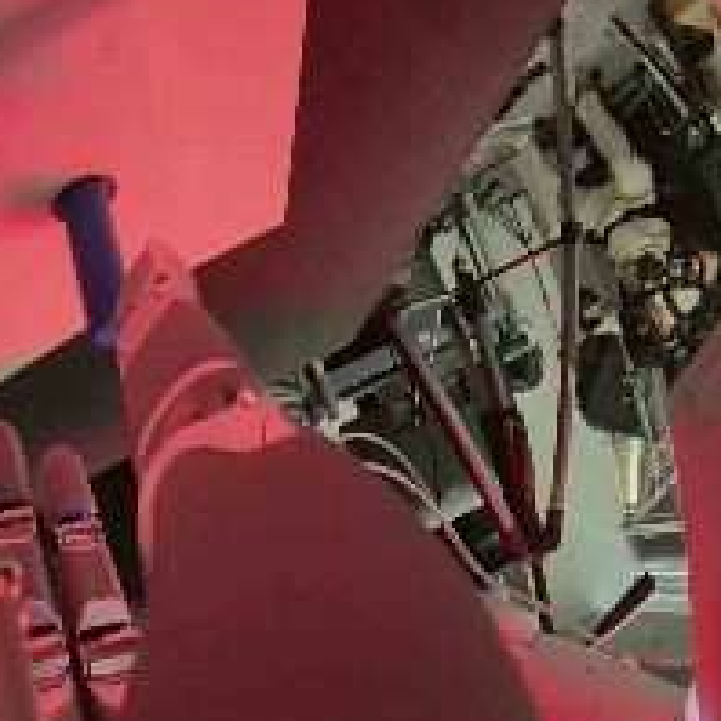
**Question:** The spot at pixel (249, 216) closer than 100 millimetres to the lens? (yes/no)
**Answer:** No.

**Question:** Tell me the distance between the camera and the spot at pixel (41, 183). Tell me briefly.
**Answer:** 130 millimetres from the camera.

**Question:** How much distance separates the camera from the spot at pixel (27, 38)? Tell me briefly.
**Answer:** Depth: 91 millimetres.

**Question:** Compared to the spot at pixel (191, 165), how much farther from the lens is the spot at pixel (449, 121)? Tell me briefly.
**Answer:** About 89 millimetres further away.

